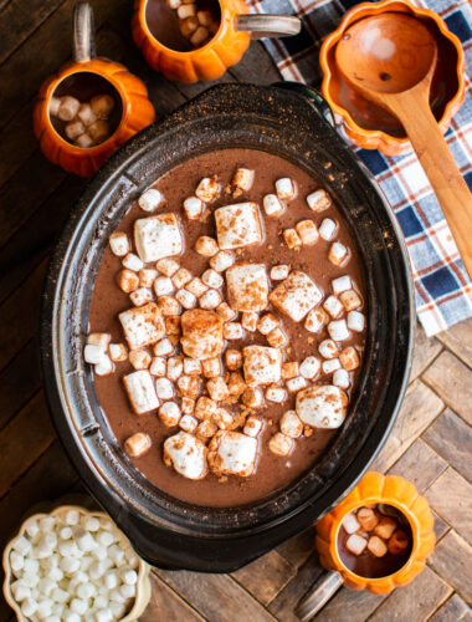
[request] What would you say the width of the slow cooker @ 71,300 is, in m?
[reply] 0.268 metres
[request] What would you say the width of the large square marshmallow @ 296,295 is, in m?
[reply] 0.030 metres
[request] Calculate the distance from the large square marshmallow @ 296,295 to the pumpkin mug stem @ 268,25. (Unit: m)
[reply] 0.205 metres
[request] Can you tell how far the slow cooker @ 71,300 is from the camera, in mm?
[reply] 705 millimetres
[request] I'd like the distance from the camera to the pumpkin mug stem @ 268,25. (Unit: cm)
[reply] 72.5 centimetres
